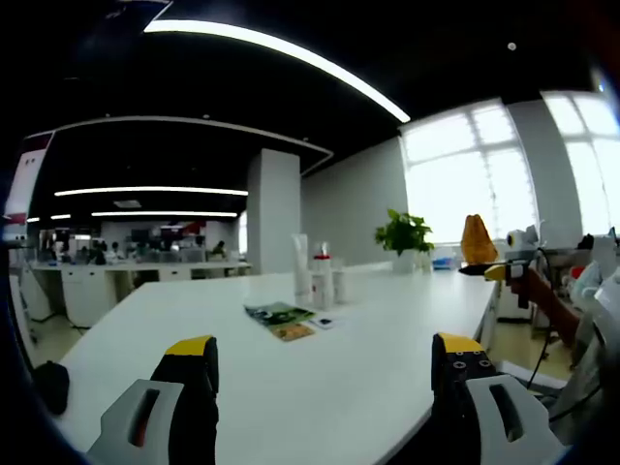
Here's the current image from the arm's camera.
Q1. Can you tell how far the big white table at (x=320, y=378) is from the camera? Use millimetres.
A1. 199 mm

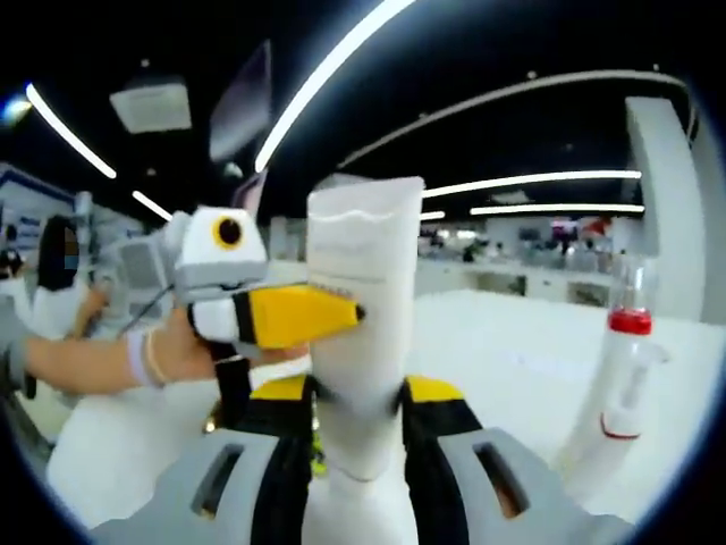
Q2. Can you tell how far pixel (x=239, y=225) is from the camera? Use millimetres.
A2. 175 mm

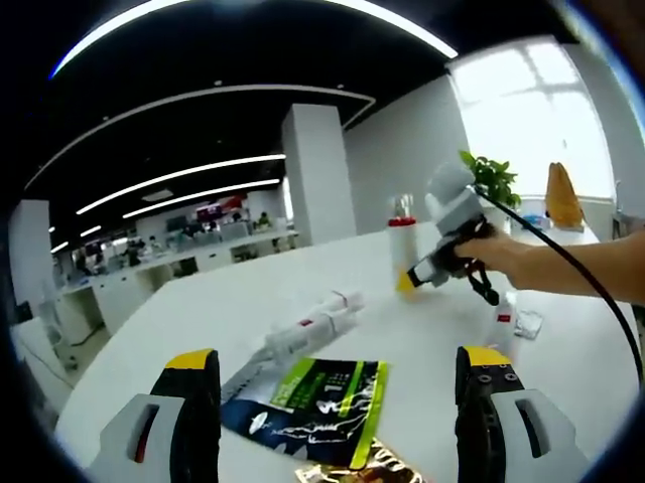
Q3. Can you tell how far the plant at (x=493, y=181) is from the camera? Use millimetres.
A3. 674 mm

